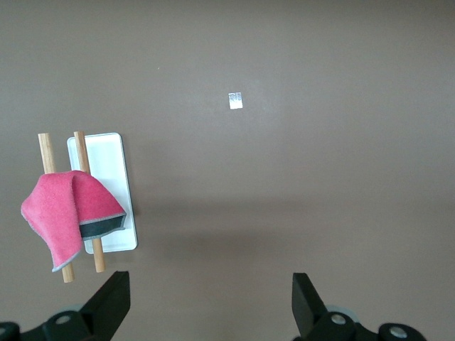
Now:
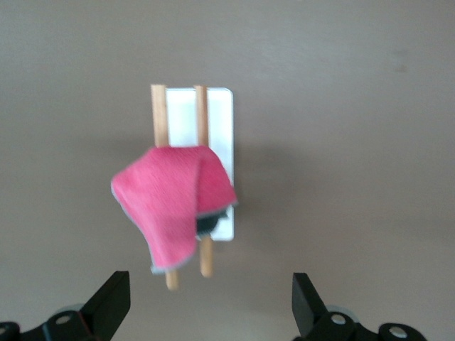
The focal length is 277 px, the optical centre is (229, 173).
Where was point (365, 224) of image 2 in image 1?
[239, 224]
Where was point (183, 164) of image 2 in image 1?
[60, 183]
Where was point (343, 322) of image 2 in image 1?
on the gripper
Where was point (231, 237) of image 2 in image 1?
[135, 247]
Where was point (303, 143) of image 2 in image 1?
[179, 166]
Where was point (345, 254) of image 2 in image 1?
[230, 252]
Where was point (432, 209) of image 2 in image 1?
[288, 206]
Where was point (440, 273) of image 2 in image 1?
[309, 259]
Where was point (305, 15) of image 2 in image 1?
[163, 78]
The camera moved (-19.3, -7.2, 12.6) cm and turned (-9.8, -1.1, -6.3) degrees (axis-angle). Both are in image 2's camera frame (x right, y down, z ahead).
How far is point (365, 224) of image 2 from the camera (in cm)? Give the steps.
Same point in image 1: (239, 224)
Lens distortion: small
Without the rotation = (239, 224) rotated by (9.8, 1.1, 6.3) degrees = (241, 177)
Parallax in x = 241 - 365 = -124 px
Pixels from centre = 241 - 229 = 12 px
Depth = (focal length * move right - pixels from centre * move ahead) / parallax = (277 * (-19.3) - 12 * 12.6) / (-124) = (-5346.1 - 151.2) / (-124) = -5497.3 / (-124) = 44.3 cm
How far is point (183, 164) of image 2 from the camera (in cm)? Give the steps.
Same point in image 1: (60, 183)
Lens distortion: small
Without the rotation = (60, 183) rotated by (9.8, 1.1, 6.3) degrees = (67, 117)
Parallax in x = 67 - 183 = -116 px
Pixels from centre = 67 - 229 = -162 px
Depth = (focal length * move right - pixels from centre * move ahead) / parallax = (277 * (-19.3) - (-162) * 12.6) / (-116) = (-5346.1 - (-2041.2)) / (-116) = -3304.9 / (-116) = 28.5 cm
